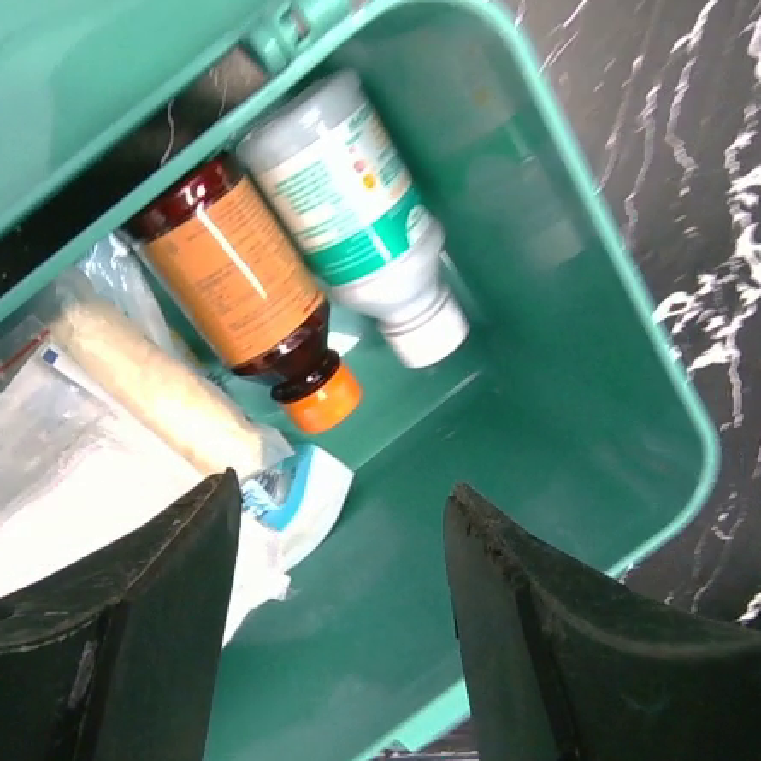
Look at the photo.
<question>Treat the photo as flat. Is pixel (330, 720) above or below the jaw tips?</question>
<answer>below</answer>
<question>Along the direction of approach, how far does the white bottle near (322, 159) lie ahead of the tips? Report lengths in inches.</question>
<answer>~4 in</answer>
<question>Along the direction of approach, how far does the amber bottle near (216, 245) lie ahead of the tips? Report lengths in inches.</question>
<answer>~4 in</answer>
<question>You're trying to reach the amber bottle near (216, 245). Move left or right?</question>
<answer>left</answer>
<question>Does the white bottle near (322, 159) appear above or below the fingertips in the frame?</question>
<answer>above</answer>
